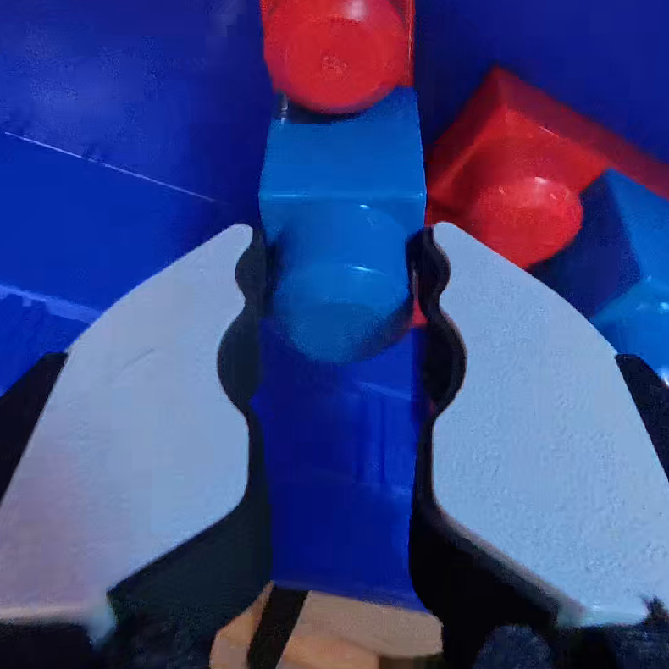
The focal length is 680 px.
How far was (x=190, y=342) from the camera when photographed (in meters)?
0.096

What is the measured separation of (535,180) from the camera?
14.7cm

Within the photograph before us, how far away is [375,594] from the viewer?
16.3 cm

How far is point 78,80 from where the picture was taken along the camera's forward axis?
173 mm

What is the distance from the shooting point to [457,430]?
0.083 metres

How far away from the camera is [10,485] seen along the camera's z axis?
7.7cm

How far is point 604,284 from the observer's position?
0.149 meters

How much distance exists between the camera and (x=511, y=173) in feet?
0.489

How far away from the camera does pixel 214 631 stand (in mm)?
78
